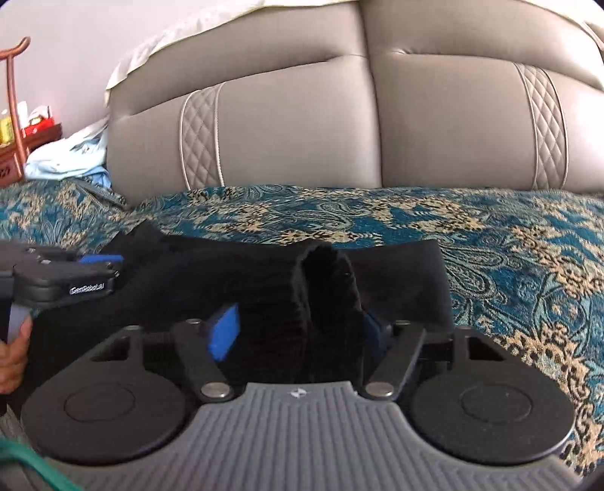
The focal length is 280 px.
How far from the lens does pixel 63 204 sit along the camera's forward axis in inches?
18.18

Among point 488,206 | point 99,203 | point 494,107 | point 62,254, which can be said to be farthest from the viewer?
point 99,203

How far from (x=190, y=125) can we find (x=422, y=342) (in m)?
0.526

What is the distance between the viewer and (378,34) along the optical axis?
405mm

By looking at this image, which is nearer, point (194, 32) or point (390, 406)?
point (390, 406)

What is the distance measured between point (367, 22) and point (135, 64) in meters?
0.535

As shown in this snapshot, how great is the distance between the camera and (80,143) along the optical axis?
611 millimetres

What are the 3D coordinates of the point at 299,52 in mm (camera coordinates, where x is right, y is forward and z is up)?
(2, 436, 343)

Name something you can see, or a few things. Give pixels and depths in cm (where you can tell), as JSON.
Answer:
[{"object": "bedspread", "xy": [529, 257], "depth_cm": 17.6}, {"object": "pants", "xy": [234, 272]}, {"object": "sofa backrest", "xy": [302, 125], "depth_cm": 43.8}]

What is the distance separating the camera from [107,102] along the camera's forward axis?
570 mm

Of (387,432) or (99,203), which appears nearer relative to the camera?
(387,432)

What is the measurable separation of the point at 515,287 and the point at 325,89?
0.407 metres

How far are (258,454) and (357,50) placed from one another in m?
0.554

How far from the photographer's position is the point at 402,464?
3.4 centimetres

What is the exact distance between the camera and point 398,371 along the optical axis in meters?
0.063

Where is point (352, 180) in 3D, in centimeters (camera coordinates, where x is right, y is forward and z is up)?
(8.8, 45.3, 9.9)

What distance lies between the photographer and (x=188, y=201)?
1.633 feet

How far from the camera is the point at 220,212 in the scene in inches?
14.80
